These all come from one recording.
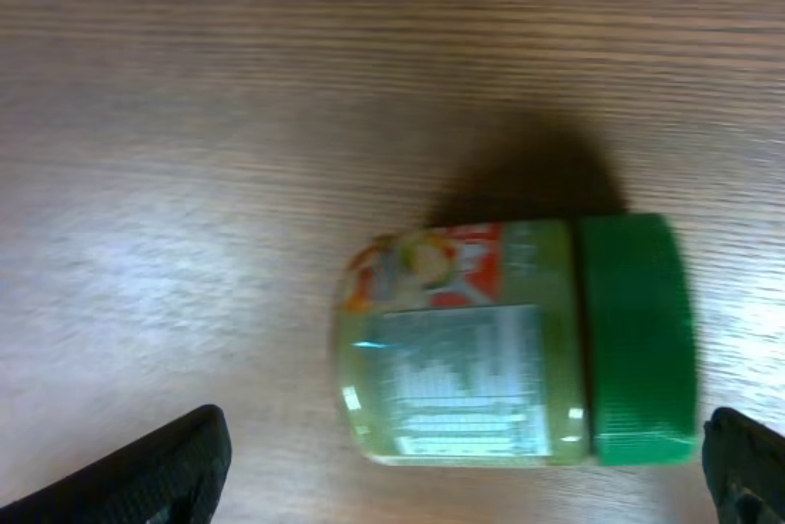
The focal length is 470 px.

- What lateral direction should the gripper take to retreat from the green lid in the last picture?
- Left.
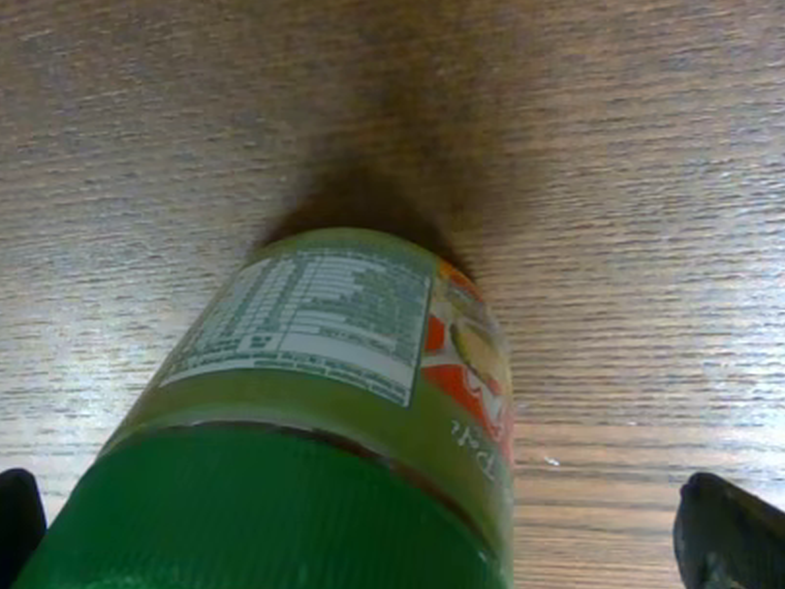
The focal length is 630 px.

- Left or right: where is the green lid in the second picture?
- Left.
